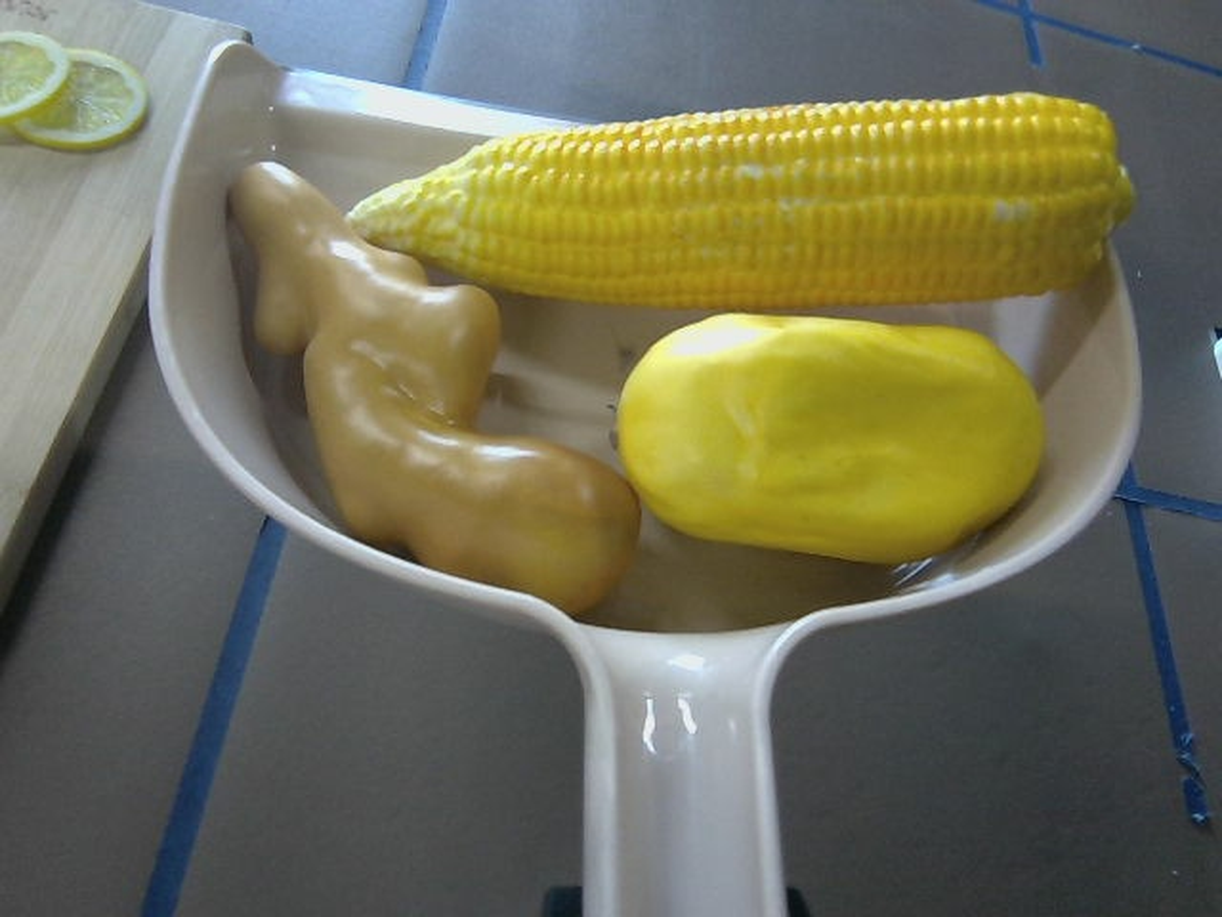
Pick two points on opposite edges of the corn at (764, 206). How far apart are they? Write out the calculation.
Physical size ~ 18.2 cm
Edges: (354, 225), (1131, 190)
Size in pixels = sqrt((1131 - 354)**2 + (225 - 190)**2) = 778 px
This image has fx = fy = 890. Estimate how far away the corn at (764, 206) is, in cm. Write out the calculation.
Distance = focal length * physical size / size in pixels = 890 * 18.2 / 778 = 20.8 cm
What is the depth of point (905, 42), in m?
0.589
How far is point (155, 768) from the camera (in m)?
0.294
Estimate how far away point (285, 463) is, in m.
0.200
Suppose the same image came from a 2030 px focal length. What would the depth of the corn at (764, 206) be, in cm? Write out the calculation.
Distance = focal length * physical size / size in pixels = 2030 * 18.2 / 778 = 47.5 cm
